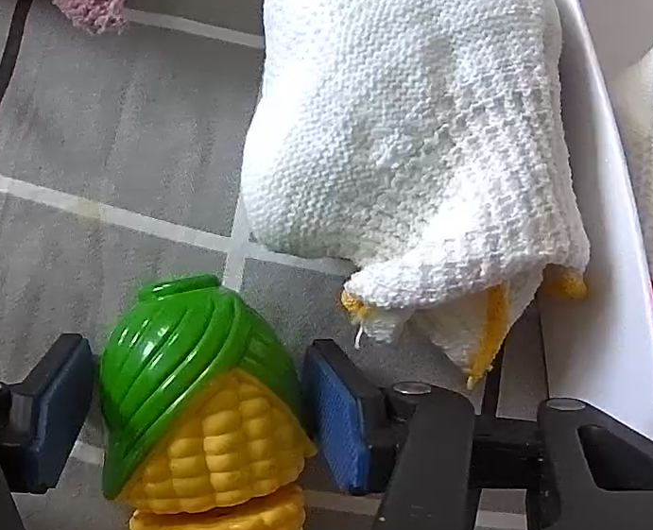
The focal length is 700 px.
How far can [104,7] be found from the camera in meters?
0.147

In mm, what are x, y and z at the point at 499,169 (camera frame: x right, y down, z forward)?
(33, -17, 130)

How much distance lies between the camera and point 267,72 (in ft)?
0.476

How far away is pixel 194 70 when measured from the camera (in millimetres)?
173

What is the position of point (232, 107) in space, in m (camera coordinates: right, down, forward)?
(-0.023, -0.039, 0.173)

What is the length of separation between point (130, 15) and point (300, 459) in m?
0.120

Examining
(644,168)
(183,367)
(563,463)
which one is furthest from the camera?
(644,168)

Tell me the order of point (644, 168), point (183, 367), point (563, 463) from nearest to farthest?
1. point (563, 463)
2. point (183, 367)
3. point (644, 168)

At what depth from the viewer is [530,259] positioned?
12.9 centimetres

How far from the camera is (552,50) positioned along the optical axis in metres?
0.136

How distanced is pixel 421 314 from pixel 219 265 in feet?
0.159

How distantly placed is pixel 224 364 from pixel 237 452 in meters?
0.015

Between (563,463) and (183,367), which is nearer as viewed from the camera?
(563,463)

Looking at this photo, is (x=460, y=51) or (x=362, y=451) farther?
(x=460, y=51)

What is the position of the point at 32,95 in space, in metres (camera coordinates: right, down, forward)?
(-0.072, -0.042, 0.162)

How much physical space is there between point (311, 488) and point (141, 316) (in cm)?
5.7

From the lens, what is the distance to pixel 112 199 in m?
0.161

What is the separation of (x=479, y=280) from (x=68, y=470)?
0.316 ft

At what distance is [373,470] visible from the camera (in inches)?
3.88

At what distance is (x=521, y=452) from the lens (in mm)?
94

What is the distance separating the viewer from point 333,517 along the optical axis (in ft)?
0.498

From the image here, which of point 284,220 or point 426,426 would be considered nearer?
point 426,426

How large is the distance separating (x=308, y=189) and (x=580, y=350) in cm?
7.5
